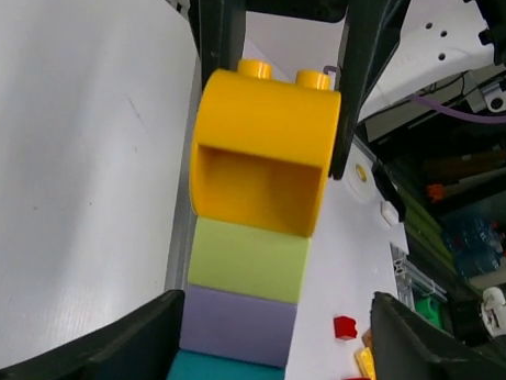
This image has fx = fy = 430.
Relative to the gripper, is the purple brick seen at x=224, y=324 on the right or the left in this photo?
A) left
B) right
A
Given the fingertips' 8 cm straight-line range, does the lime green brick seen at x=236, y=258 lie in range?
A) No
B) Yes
B
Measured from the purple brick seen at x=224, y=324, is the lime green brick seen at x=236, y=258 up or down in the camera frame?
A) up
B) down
A
